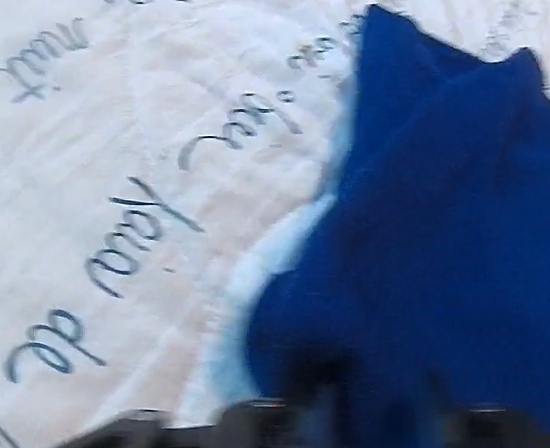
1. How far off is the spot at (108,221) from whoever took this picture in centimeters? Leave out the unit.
15.6
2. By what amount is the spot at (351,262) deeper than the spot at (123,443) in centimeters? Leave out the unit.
8.3
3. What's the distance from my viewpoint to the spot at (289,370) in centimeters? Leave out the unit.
14.5
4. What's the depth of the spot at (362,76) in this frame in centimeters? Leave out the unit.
23.3
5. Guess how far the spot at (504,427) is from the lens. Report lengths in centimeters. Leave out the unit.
8.6
